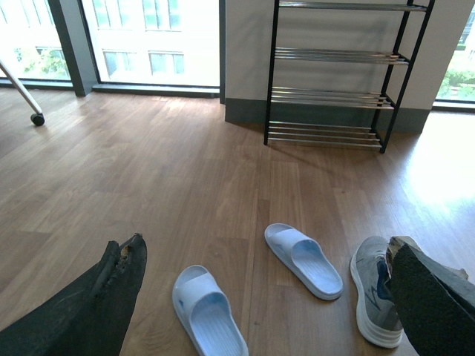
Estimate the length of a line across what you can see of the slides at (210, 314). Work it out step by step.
Real size ~ 9.5 cm
Opposite edges: (184, 328), (229, 305)
Apparent size = sqrt((229 - 184)**2 + (328 - 305)**2) = 51 px
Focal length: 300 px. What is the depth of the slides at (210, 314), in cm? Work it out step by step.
Distance from the camera = focal length * real size / apparent size = 300 * 9.5 / 51 = 55.9 cm
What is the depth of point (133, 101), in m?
1.79
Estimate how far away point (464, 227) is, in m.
0.82
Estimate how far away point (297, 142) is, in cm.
127.7
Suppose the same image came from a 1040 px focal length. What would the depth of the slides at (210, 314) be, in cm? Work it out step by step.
Distance from the camera = focal length * real size / apparent size = 1040 * 9.5 / 51 = 193.7 cm
